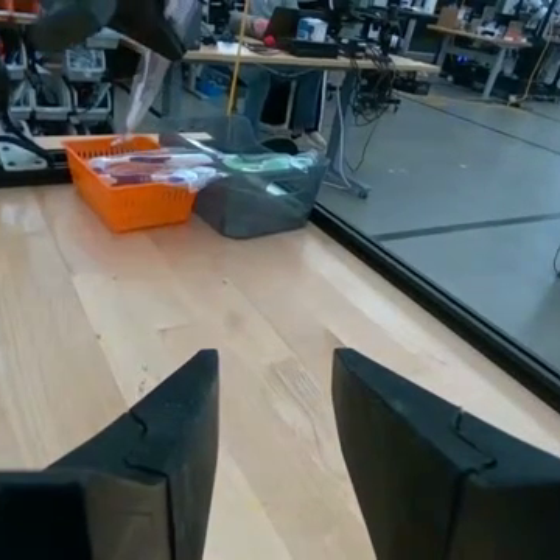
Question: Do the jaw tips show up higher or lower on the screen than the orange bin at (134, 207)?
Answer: lower

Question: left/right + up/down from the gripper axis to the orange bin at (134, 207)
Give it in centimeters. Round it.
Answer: left: 10, then down: 5

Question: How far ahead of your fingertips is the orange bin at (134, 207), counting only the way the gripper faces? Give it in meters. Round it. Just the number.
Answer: 0.42

